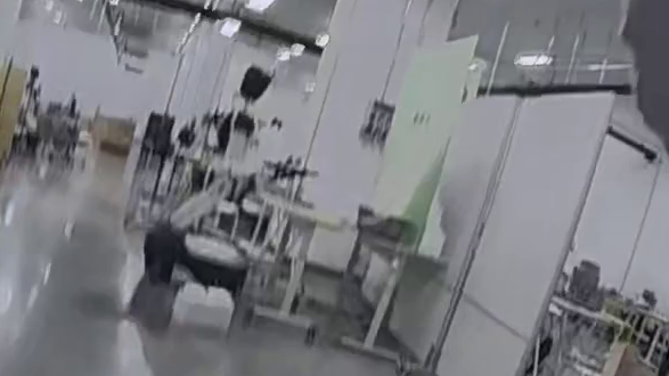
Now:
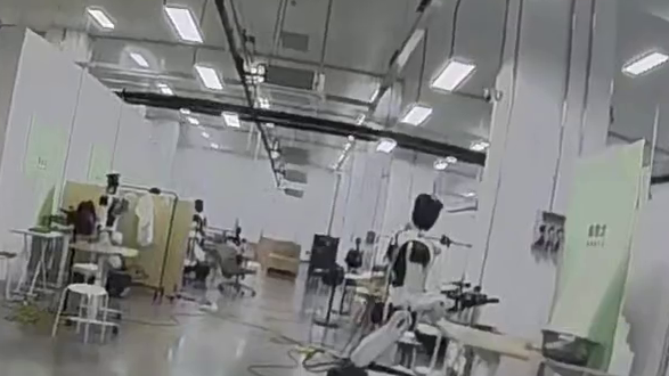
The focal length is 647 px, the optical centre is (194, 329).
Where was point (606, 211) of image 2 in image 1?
[433, 101]
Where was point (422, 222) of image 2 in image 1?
[248, 93]
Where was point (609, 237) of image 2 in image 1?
[432, 125]
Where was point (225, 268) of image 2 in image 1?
[56, 138]
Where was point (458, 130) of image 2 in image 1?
[304, 20]
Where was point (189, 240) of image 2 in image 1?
[21, 108]
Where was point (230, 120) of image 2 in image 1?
out of view
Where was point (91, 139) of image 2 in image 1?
out of view
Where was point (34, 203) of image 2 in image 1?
out of view
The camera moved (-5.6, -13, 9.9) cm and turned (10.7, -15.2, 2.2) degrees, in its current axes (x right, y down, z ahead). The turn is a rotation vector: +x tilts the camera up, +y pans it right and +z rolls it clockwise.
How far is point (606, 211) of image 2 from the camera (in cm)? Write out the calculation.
In image 1: (433, 101)
Lens distortion: too large to triangulate
Depth ≈ 362.7 cm
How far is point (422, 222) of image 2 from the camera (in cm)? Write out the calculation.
In image 1: (248, 93)
Lens distortion: too large to triangulate
Depth ≈ 408.5 cm
